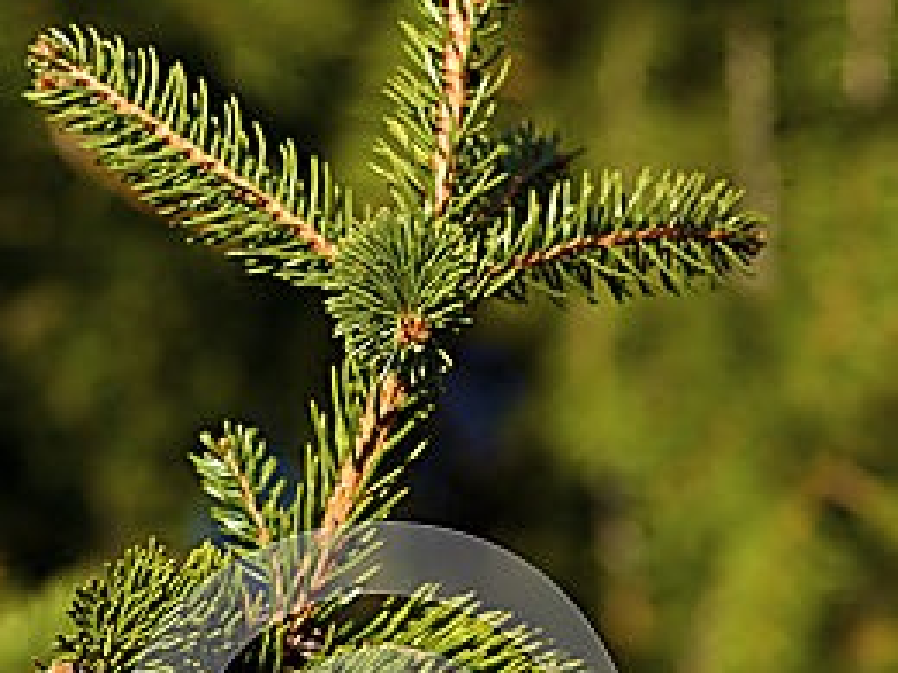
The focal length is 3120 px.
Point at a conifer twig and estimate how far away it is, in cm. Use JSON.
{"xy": [170, 139], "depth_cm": 70.9}
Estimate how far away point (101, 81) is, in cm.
71.5
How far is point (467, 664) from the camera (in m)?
0.68
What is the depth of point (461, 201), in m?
0.69
